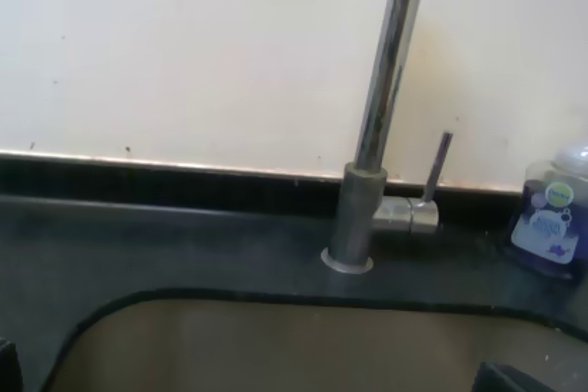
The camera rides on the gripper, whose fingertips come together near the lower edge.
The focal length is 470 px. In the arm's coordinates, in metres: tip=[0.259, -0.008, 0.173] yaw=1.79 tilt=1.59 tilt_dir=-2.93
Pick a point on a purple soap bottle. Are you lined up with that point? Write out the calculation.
Purple soap bottle: pixel (563, 215)
Where the gripper would land if it went straight down: below the picture
Offset right in the picture ≈ 0.295 m
Offset up in the picture ≈ 0.313 m
Picture right, in the arm's axes = (cos(yaw), sin(yaw)) = (cos(1.79), sin(1.79)) = (-0.217, 0.976)
Picture up, in the arm's axes = (-sin(yaw), cos(yaw)) = (-0.976, -0.217)
Move = offset right × picture right + offset up × picture up = 0.295 × (-0.217, 0.976) + 0.313 × (-0.976, -0.217) = (-0.370, 0.220) m
Goal = tip + move = (0.259, -0.008) + (-0.370, 0.220) = (-0.111, 0.212) m
Distance to move = √((-0.370)² + 0.220²) = 0.430 m
Lined up (within 0.02 m)? 0.430 ≥ 0.02, so no
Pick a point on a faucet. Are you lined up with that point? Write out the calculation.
Faucet: pixel (382, 108)
Where the gripper would land if it went straight down: below the picture
Offset right in the picture ≈ 0.105 m
Offset up in the picture ≈ 0.290 m
Picture right, in the arm's axes = (cos(yaw), sin(yaw)) = (cos(1.79), sin(1.79)) = (-0.217, 0.976)
Picture up, in the arm's axes = (-sin(yaw), cos(yaw)) = (-0.976, -0.217)
Move = offset right × picture right + offset up × picture up = 0.105 × (-0.217, 0.976) + 0.290 × (-0.976, -0.217) = (-0.306, 0.040) m
Goal = tip + move = (0.259, -0.008) + (-0.306, 0.040) = (-0.047, 0.032) m
Distance to move = √((-0.306)² + 0.040²) = 0.309 m
Lined up (within 0.02 m)? 0.309 ≥ 0.02, so no
